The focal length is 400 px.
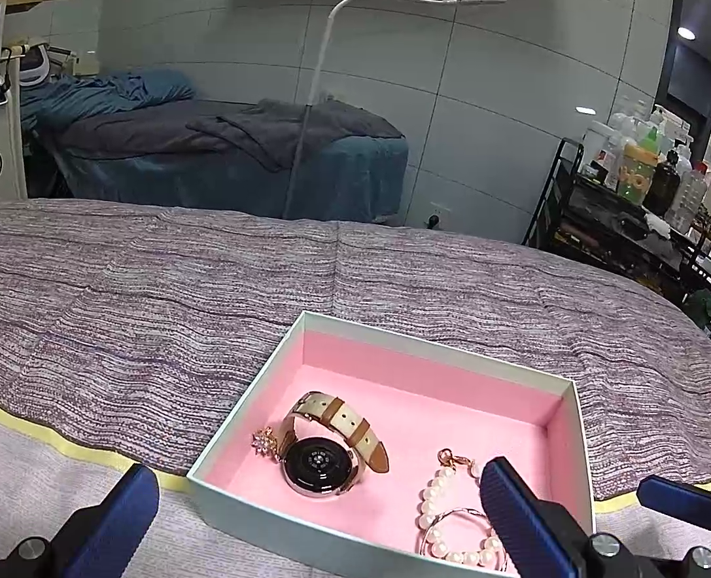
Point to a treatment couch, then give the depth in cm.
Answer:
[223,156], 93.9 cm

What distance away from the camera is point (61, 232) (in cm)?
41.5

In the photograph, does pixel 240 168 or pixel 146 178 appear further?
pixel 146 178

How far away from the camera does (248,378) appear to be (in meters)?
0.281

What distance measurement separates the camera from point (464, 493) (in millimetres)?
217

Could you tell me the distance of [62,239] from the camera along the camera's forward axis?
1.317ft

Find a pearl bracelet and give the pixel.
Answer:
[439,549]

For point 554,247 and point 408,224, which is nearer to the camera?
point 554,247

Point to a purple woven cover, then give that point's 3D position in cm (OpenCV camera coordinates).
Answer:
[123,314], at (-20.3, 1.7, 31.1)

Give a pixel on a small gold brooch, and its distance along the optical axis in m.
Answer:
(265, 440), 0.222 m

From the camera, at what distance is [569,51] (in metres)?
1.048

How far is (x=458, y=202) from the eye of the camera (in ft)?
4.795

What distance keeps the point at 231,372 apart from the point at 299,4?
172.9cm

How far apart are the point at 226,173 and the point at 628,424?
3.190 ft

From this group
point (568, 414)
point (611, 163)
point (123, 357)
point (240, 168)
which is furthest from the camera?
point (240, 168)

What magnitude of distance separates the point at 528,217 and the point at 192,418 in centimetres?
138.1

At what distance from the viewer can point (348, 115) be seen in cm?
111.1

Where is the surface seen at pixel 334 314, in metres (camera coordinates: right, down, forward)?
(-0.019, 0.023, 0.362)

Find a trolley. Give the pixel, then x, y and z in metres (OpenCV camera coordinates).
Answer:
[647, 202], at (0.665, -0.223, 0.722)

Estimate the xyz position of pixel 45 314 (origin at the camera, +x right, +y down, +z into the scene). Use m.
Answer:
(-0.283, 0.013, 0.288)

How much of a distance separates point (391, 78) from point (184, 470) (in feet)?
4.957

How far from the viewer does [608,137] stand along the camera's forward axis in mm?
786
